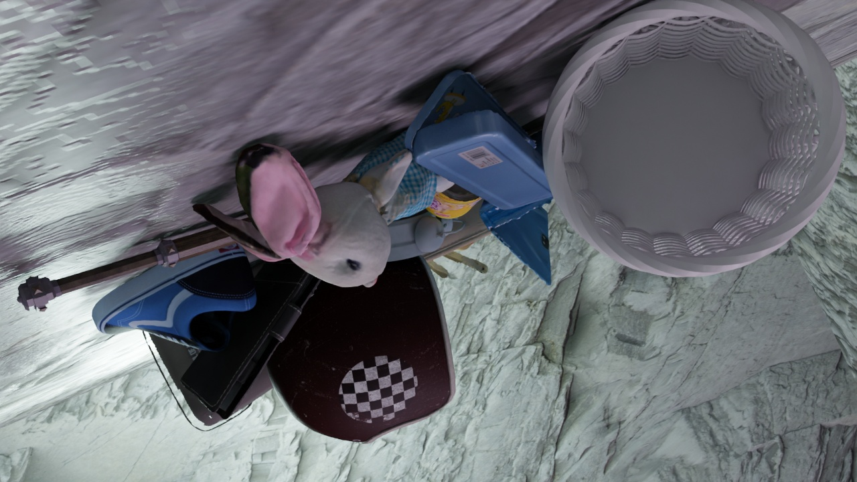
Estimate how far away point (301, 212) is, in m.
0.410
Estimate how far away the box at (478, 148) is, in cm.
47.3
